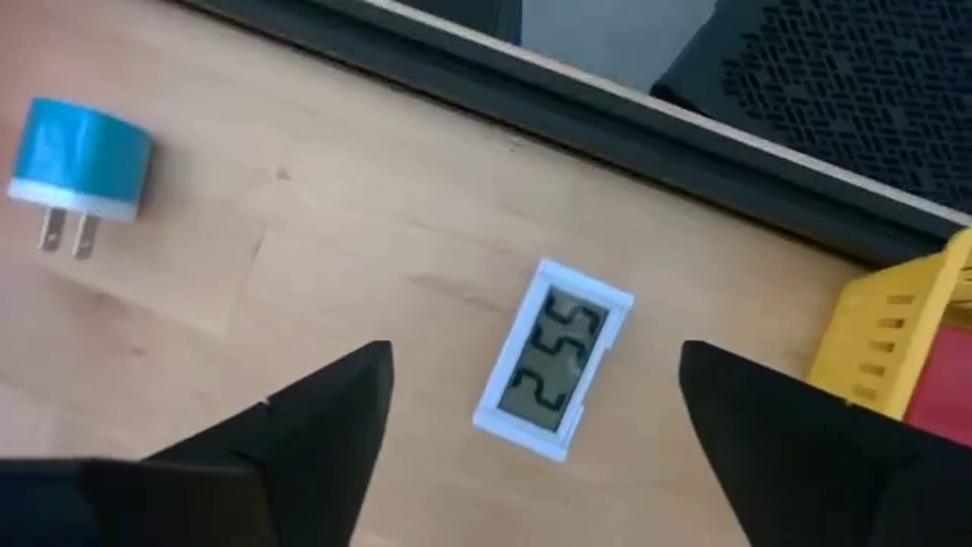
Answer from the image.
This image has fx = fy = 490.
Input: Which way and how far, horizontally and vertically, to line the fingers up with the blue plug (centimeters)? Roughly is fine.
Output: 14 to the left, 4 up
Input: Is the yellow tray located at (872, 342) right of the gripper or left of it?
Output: right
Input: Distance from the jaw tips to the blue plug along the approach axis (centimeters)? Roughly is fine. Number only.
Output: 6
